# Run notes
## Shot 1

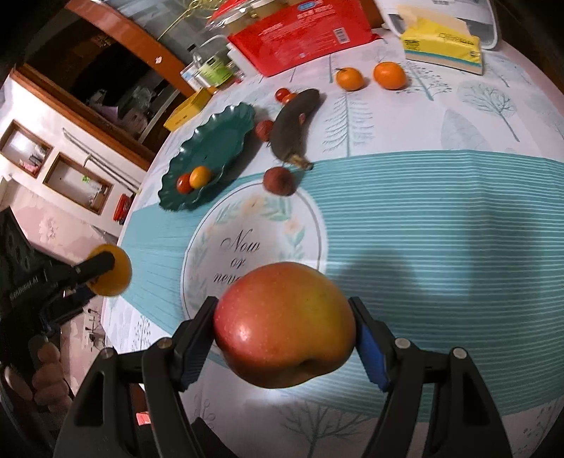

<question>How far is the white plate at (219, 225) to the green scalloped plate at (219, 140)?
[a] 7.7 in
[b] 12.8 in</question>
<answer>[a] 7.7 in</answer>
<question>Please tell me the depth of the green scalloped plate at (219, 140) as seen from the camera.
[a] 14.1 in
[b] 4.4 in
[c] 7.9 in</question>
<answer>[a] 14.1 in</answer>
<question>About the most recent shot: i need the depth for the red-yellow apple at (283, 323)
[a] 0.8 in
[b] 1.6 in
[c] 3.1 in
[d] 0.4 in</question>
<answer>[c] 3.1 in</answer>
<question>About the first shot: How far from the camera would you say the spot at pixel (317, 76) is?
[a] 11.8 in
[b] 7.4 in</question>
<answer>[a] 11.8 in</answer>
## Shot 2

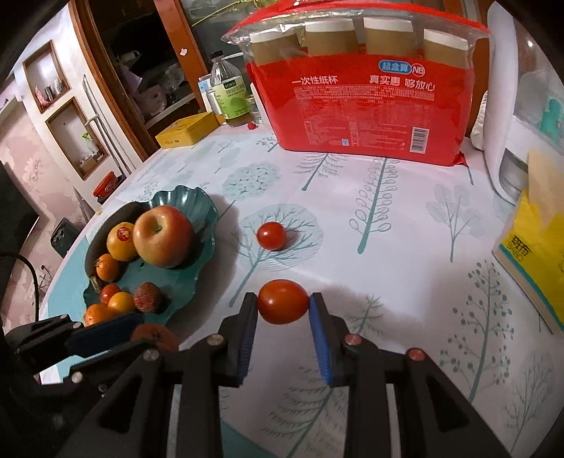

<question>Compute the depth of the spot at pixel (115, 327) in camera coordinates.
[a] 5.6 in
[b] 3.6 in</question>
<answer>[b] 3.6 in</answer>
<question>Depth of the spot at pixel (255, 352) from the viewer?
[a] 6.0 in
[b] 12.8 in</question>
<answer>[a] 6.0 in</answer>
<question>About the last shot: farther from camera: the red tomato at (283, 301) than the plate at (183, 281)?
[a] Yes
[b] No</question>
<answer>[b] No</answer>
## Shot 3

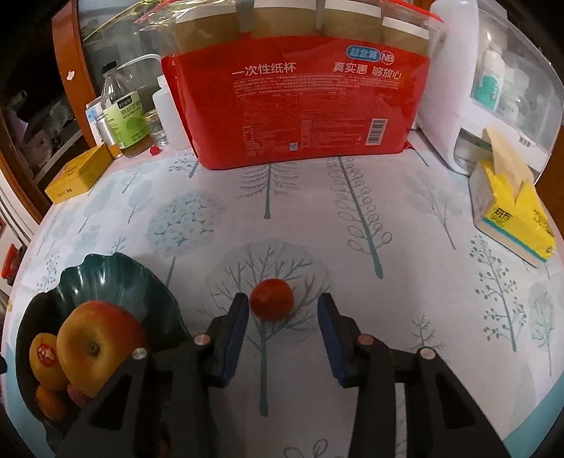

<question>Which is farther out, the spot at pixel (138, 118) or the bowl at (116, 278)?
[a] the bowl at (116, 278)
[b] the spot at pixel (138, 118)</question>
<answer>[b] the spot at pixel (138, 118)</answer>
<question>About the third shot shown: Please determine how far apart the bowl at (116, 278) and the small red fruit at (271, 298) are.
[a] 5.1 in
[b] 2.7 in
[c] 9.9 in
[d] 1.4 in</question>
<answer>[a] 5.1 in</answer>
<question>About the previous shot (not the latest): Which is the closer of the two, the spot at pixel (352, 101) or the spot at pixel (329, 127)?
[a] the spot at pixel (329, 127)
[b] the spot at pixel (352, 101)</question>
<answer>[b] the spot at pixel (352, 101)</answer>
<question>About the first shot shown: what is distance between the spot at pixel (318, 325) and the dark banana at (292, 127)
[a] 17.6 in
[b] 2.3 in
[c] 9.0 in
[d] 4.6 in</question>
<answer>[c] 9.0 in</answer>
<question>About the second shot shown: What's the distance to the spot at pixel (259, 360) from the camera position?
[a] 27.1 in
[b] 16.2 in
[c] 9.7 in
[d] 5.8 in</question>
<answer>[d] 5.8 in</answer>
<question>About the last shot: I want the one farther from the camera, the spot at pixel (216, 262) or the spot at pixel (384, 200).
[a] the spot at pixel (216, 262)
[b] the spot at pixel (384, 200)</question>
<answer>[b] the spot at pixel (384, 200)</answer>
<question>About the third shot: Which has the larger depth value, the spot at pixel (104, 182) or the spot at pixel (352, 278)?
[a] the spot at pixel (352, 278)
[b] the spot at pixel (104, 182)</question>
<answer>[b] the spot at pixel (104, 182)</answer>
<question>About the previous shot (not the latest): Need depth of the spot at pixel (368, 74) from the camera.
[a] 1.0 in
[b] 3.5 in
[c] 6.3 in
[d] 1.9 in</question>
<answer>[c] 6.3 in</answer>
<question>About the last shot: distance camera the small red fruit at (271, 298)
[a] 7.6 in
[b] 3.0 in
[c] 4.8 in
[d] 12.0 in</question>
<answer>[c] 4.8 in</answer>
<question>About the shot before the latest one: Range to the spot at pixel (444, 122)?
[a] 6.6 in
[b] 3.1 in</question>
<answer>[a] 6.6 in</answer>
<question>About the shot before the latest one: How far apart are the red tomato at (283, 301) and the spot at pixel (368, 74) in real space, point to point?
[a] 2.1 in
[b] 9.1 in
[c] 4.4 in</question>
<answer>[b] 9.1 in</answer>
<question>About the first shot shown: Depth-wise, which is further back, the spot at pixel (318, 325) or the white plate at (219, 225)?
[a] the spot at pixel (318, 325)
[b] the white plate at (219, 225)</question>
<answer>[b] the white plate at (219, 225)</answer>
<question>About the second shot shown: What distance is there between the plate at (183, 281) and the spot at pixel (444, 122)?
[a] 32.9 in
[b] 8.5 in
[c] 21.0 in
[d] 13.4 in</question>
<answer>[d] 13.4 in</answer>
